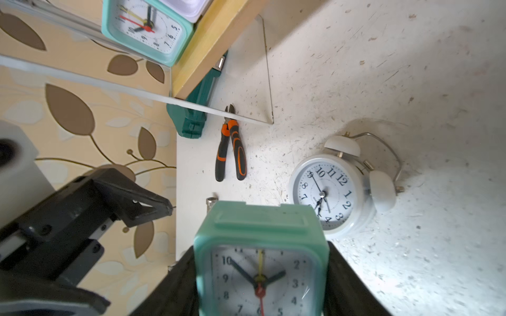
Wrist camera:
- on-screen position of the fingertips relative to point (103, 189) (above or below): below
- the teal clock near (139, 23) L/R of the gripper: left
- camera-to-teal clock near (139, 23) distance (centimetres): 14.9
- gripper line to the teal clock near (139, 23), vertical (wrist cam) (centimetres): 11.4 up
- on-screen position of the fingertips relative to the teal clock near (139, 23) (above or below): below
